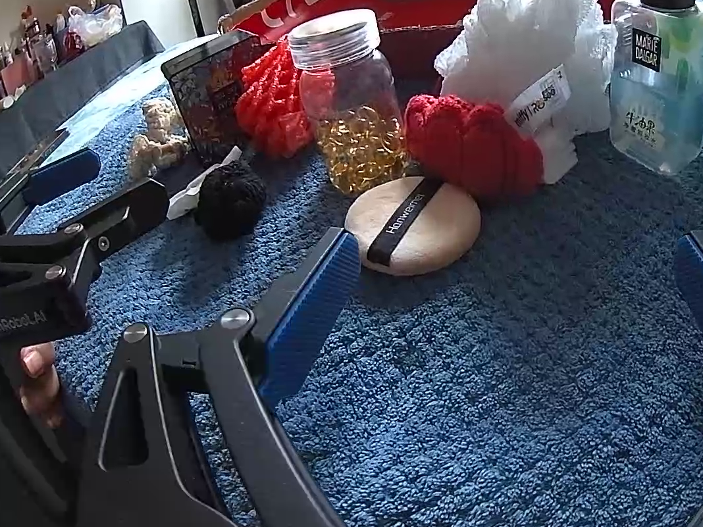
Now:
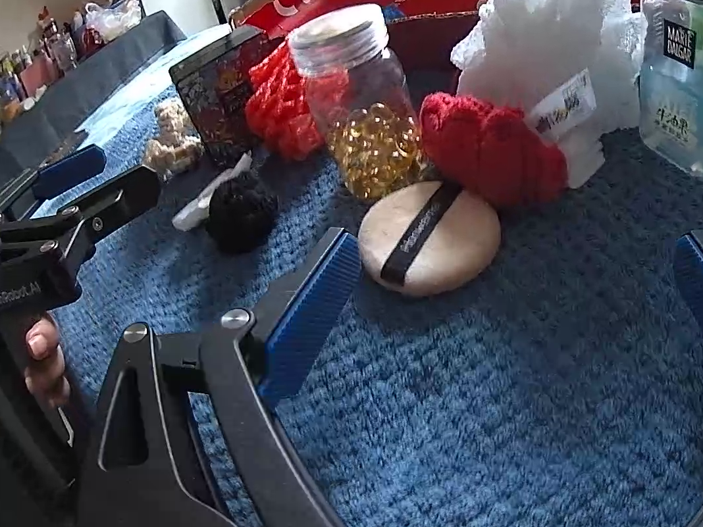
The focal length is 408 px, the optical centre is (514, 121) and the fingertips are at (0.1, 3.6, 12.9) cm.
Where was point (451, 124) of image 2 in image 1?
[435, 121]
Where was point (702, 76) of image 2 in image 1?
[668, 81]
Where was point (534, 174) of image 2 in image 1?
[513, 168]
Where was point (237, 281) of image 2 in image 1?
[223, 267]
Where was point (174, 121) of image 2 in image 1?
[161, 119]
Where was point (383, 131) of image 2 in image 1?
[369, 130]
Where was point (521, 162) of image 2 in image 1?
[501, 158]
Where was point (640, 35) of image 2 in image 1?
[610, 44]
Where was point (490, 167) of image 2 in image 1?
[471, 160]
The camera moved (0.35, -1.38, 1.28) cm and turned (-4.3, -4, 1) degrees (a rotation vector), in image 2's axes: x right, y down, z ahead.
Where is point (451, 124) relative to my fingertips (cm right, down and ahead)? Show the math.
Match in image 1: (435, 121)
Lens distortion: small
Corrected for the turn = (435, 121) rotated by (4.3, 4, -1) degrees = (464, 92)
Disparity in y = 92 − 124 = -32 px
Pixels from centre = 92 − 121 = -29 px
Depth = (focal length × move down − pixels from centre × move ahead) / disparity = (408 × (-1.38) − (-29) × 1.28) / (-32) = (-563.04 − (-37.12)) / (-32) = -525.92 / (-32) = 16.4 cm
Right of the camera = (x − centre x) × depth / focal length = (451 − 514) × 16.4 / 408 = -2.5 cm
Down from the camera = (y − centre y) × depth / focal length = (124 − 121) × 16.4 / 408 = 0.1 cm
From the fingertips = (right, down, depth) − fingertips = (-2.5, 0.1, 16.4) − (0.1, 3.6, 12.9) = (-2.6, -3.5, 3.5) cm
Would closing now pinch that exact spot? no
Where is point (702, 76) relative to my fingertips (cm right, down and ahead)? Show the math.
Match in image 1: (668, 81)
Lens distortion: large, but it has little effect on this depth
Corrected for the turn = (668, 81) rotated by (4.3, 4, -1) degrees = (702, 45)
Disparity in y = 45 − 76 = -31 px
Pixels from centre = 45 − 121 = -76 px
Depth = (focal length × move down − pixels from centre × move ahead) / disparity = (408 × (-1.38) − (-76) × 1.28) / (-31) = (-563.04 − (-97.28)) / (-31) = -465.76 / (-31) = 15.0 cm
Right of the camera ≈ 7.5 cm
Down from the camera ≈ -1.8 cm
From the fingertips = (right, down, depth) − fingertips = (7.5, -1.8, 15.0) − (0.1, 3.6, 12.9) = (7.4, -5.4, 2.1) cm
Would closing now pinch that exact spot? no
